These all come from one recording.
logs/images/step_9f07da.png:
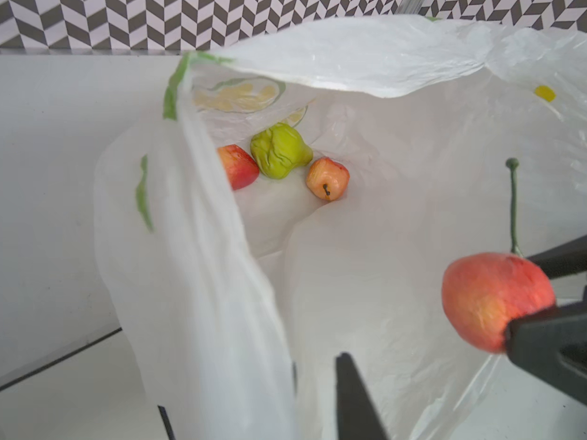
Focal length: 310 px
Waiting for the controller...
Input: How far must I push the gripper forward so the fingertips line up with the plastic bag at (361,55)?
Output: 0.071 metres
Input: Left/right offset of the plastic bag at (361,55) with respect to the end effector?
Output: Right 0.023 metres
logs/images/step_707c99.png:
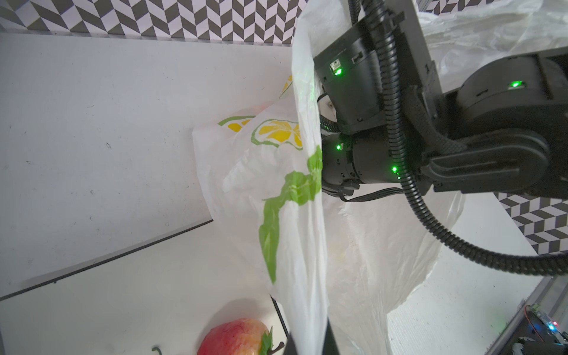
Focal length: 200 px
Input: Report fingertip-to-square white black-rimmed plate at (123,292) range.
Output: 0.238 metres
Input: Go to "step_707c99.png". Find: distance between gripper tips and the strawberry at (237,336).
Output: 0.138 metres
